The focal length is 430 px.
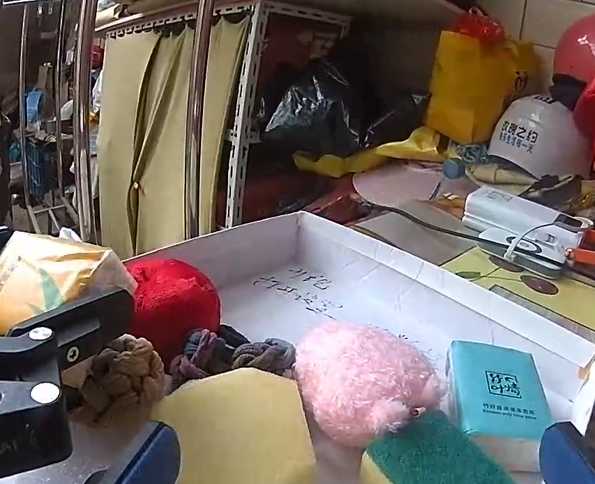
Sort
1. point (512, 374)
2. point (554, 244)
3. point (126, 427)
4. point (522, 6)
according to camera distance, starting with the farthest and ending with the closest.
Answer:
point (522, 6) > point (554, 244) > point (512, 374) > point (126, 427)

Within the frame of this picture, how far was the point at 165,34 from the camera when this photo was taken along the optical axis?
1.175m

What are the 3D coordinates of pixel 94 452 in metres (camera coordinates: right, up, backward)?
(-0.085, -0.080, -0.144)

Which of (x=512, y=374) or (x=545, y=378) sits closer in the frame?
(x=512, y=374)

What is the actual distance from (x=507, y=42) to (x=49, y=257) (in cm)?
89.4

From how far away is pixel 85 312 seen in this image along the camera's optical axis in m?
0.128

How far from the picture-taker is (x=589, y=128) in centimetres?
59.4

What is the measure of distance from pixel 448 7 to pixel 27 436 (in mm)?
918

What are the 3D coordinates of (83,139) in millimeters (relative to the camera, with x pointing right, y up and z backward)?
(-365, 181, -653)

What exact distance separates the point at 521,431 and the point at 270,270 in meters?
0.221

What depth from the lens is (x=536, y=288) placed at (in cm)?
35.8

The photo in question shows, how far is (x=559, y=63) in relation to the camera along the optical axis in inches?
26.24

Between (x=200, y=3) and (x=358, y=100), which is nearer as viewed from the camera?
(x=200, y=3)

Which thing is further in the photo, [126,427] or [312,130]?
[312,130]

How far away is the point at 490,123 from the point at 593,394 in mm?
726

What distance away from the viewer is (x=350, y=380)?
168mm

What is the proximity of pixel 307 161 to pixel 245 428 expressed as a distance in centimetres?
97.9

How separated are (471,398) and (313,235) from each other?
7.61 inches

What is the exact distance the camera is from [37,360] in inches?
4.00

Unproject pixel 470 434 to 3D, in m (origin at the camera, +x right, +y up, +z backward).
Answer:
(0.071, -0.080, -0.157)

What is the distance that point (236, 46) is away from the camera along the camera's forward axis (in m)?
0.915

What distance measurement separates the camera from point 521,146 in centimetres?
70.1

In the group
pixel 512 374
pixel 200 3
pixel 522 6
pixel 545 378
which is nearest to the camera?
pixel 512 374
